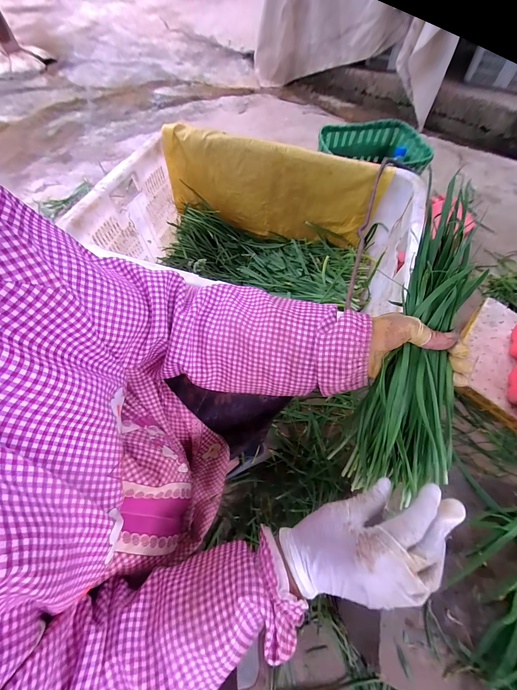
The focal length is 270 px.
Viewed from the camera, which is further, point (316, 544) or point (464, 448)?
point (464, 448)

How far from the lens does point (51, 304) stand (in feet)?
0.63

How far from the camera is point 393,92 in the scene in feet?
5.67

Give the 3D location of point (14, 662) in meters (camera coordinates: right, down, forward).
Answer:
(-0.160, 0.208, 0.174)

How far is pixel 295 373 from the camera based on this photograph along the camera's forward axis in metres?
0.30

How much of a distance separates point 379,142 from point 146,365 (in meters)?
1.10

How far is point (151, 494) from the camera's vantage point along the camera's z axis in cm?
29.8

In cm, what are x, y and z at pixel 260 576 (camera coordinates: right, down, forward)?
(0.1, 20.5, 23.6)

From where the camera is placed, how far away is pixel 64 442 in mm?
208

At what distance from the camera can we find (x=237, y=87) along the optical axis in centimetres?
168.1

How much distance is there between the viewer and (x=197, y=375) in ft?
1.06

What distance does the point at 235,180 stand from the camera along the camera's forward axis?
72.7cm

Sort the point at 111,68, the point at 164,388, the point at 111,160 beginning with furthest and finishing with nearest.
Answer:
the point at 111,68 > the point at 111,160 > the point at 164,388

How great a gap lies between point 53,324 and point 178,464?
0.716ft

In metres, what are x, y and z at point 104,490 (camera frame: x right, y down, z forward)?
(-0.135, 0.127, 0.233)

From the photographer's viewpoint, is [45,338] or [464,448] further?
[464,448]

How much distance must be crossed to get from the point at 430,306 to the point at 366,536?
0.23 metres

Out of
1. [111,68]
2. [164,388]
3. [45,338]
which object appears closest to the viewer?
[45,338]

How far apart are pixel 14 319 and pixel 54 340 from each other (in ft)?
0.11

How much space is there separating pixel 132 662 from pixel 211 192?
35.86 inches

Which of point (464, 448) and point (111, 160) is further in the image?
point (111, 160)

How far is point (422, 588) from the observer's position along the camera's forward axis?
0.693 feet

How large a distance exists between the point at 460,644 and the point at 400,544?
12.42 inches
